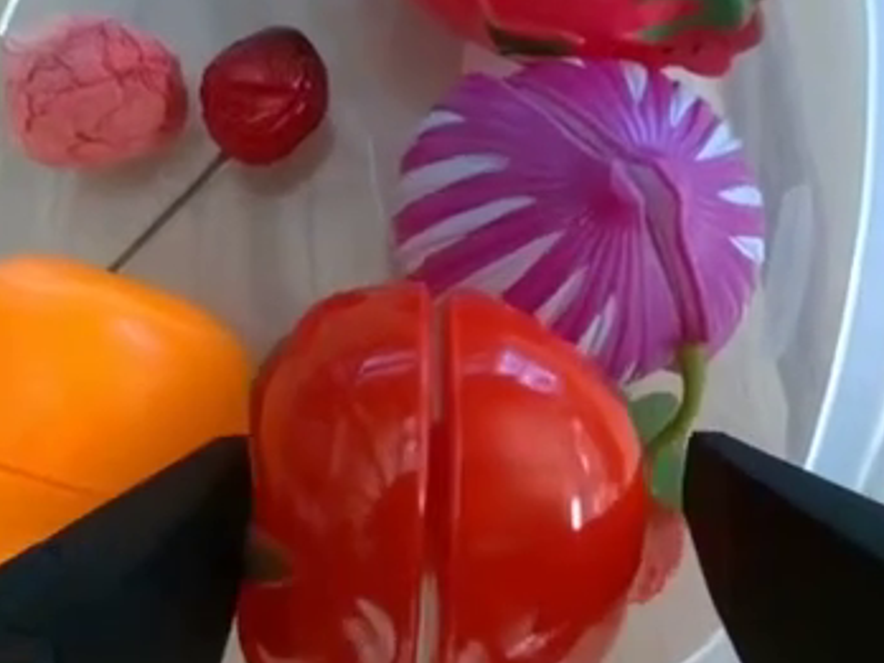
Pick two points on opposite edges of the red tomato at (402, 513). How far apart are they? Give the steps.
Real span ≈ 4.4 cm
Edges: (259, 505), (649, 529)
Span in pixels = √((649 - 259)² + (529 - 505)²) = 391 px
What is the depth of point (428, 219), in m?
0.118
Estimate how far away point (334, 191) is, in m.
0.157
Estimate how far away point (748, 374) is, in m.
0.160
